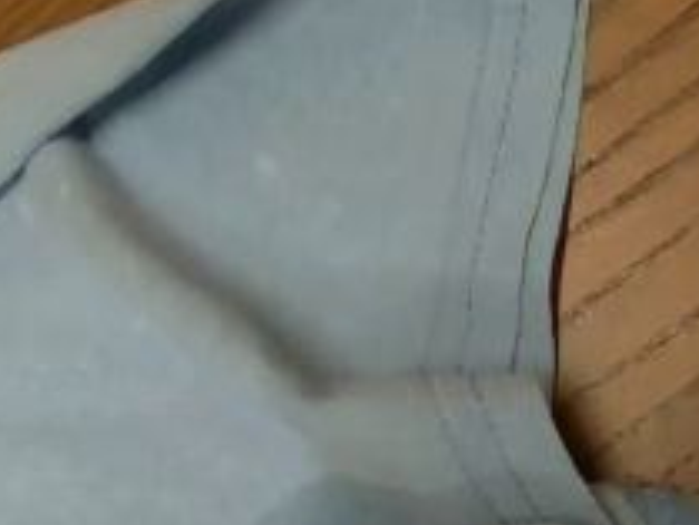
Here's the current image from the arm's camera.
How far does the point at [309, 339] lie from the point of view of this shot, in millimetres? It's about 202 millimetres away.
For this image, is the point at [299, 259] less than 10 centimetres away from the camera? No.
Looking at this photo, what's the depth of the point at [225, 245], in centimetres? Approximately 20.8 centimetres.
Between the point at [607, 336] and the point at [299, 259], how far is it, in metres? My estimate is 0.057 metres.
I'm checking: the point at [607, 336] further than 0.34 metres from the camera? No.
